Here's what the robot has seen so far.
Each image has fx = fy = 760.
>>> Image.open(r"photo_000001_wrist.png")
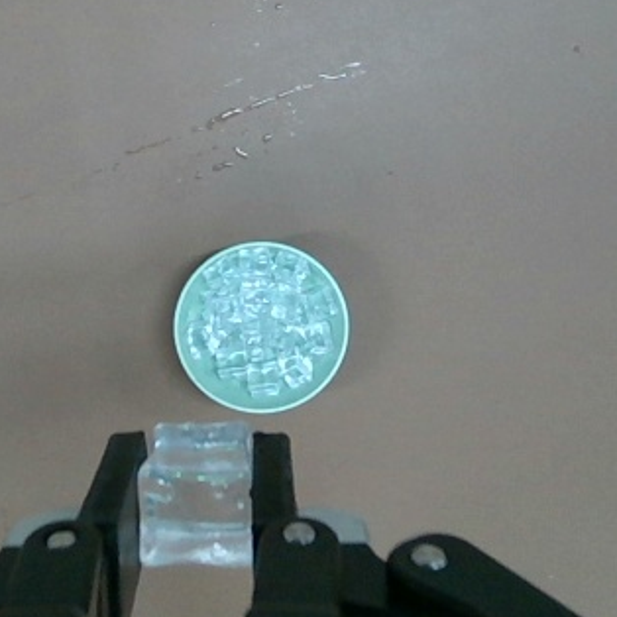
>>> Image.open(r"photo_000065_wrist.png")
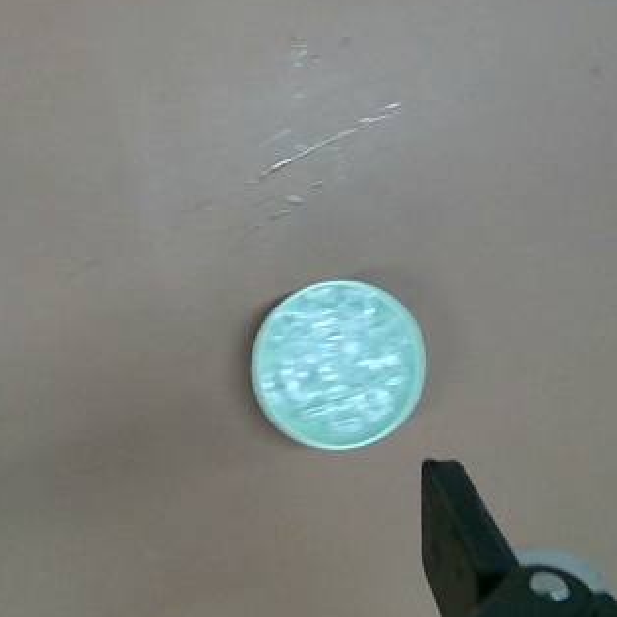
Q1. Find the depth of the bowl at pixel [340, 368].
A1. 0.622 metres

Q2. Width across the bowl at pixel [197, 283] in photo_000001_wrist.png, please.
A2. 0.138 metres

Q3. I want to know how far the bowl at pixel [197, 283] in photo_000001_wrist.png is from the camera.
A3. 0.591 metres

